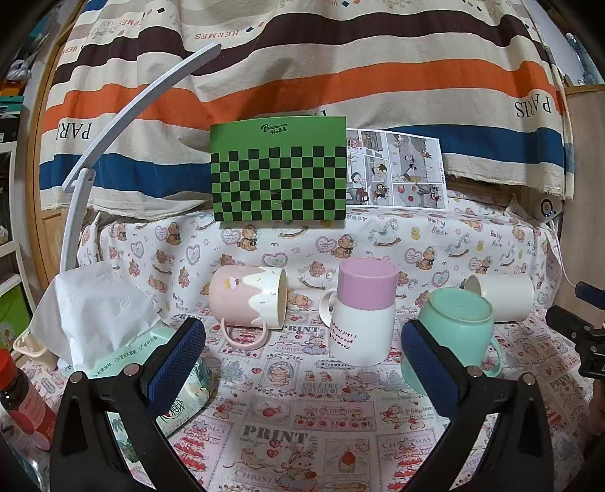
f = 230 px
* **further back: pixel (258,289) or pixel (459,125):** Pixel (459,125)
* **farthest of pixel (186,220) and pixel (275,406):** Pixel (186,220)
* **pixel (293,80) distance from lens:** 304 mm
* **pixel (368,209) z distance from camera:** 360 mm
* **pixel (160,250) z distance from camera:** 334 mm
